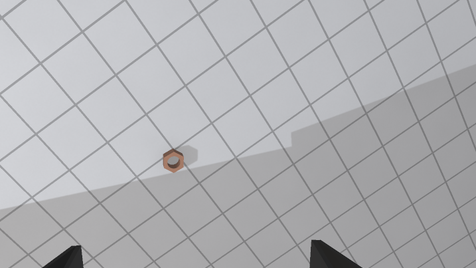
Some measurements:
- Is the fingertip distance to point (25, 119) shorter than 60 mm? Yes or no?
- no
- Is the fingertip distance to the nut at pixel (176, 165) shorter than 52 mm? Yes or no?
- no
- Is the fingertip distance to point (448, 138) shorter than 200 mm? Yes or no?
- yes
